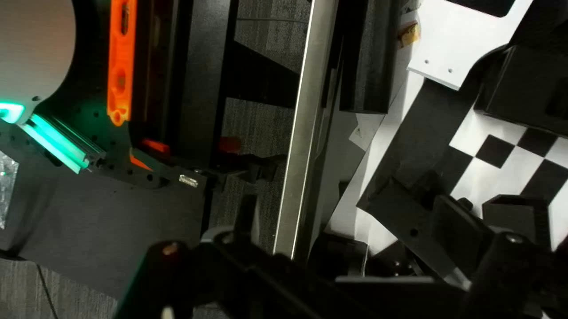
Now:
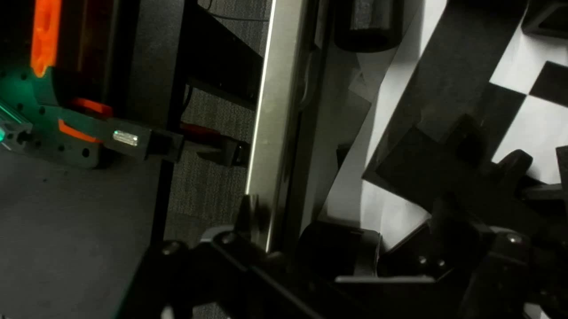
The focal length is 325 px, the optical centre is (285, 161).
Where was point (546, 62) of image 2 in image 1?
[489, 135]
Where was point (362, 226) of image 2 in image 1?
[355, 238]
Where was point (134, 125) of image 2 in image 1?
[193, 171]
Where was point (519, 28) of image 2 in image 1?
[472, 109]
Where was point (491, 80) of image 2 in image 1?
[450, 144]
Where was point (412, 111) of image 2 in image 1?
[393, 161]
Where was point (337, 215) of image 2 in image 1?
[338, 230]
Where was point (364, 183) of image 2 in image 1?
[357, 210]
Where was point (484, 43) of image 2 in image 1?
[447, 117]
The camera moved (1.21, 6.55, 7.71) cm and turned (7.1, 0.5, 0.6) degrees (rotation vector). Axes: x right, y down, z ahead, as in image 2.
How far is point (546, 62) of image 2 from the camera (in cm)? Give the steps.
Same point in image 1: (489, 135)
Lens distortion: small
Corrected for the turn = (489, 135) rotated by (-7.1, -0.5, -0.6) degrees = (484, 173)
Disparity in y = 173 - 62 = 111 px
Pixels from centre = 173 - 161 = 12 px
Depth = (focal length * move down - pixels from centre * move ahead) / disparity = (325 * 6.55 - 12 * 7.71) / 111 = (2128.75 - 92.52) / 111 = 2036.23 / 111 = 18.3 cm
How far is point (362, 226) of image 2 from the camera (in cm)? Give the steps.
Same point in image 1: (355, 238)
Lens distortion: small
Corrected for the turn = (355, 238) rotated by (-7.1, -0.5, -0.6) degrees = (356, 281)
Disparity in y = 281 - 226 = 55 px
Pixels from centre = 281 - 161 = 120 px
Depth = (focal length * move down - pixels from centre * move ahead) / disparity = (325 * 6.55 - 120 * 7.71) / 55 = (2128.75 - 925.2) / 55 = 1203.55 / 55 = 21.9 cm
